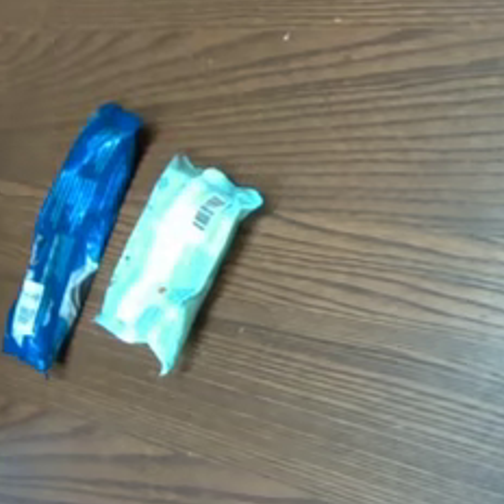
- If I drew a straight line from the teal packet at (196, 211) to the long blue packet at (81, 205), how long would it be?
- Measured point to point, the teal packet at (196, 211) and the long blue packet at (81, 205) are 4.0 inches apart.
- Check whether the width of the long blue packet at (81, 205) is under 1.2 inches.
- no
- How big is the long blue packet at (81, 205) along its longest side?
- The span of the long blue packet at (81, 205) along its longest direction is 7.5 inches.
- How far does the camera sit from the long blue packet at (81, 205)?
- Relative to the camera, the long blue packet at (81, 205) sits at a depth of 19.3 inches.
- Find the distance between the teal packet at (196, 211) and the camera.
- The camera sees the teal packet at (196, 211) at a depth of 17.3 inches.
